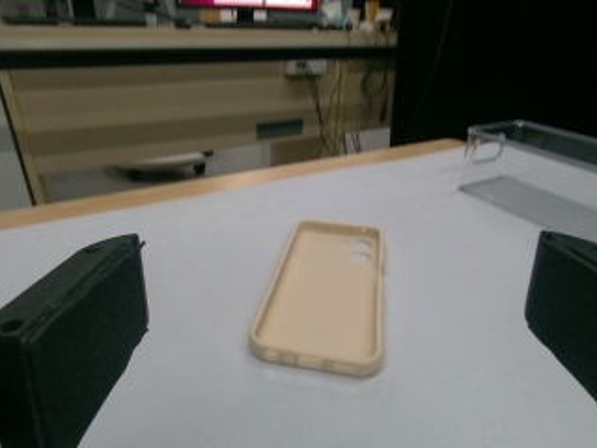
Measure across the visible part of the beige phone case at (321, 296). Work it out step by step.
Physical size ≈ 8.1 cm
Endpoints: (267, 291), (381, 303)
Size in pixels = sqrt((381 - 267)^2 + (303 - 291)^2) = 115 px
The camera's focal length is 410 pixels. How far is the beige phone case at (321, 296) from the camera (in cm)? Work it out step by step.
Depth = focal length * physical size / size in pixels = 410 * 8.1 / 115 = 28.9 cm
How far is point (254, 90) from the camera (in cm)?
152.7
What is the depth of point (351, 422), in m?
0.204
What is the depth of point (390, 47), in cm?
146.6
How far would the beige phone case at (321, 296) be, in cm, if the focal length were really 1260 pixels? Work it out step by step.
Depth = focal length * physical size / size in pixels = 1260 * 8.1 / 115 = 88.7 cm
